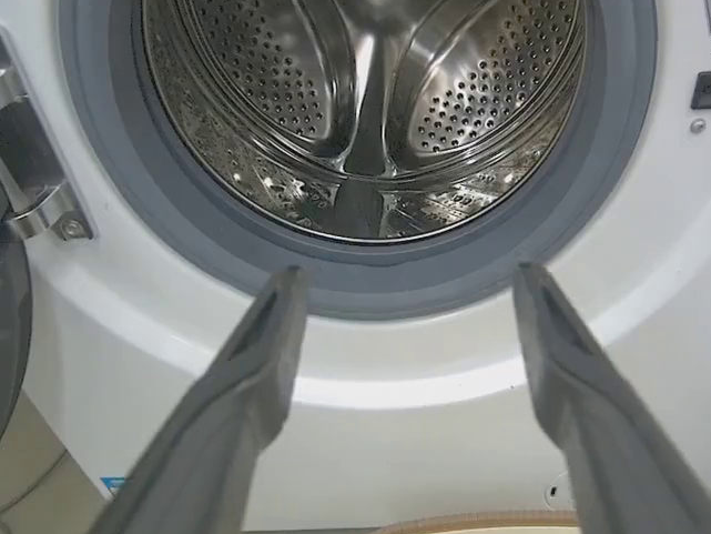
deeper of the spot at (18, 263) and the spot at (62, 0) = the spot at (18, 263)
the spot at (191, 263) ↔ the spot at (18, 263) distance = 10.3 cm
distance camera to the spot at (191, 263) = 40.8 cm
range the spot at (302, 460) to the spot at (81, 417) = 19.5 cm
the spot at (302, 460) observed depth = 51.6 cm
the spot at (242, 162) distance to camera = 48.0 cm
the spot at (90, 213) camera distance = 39.1 cm
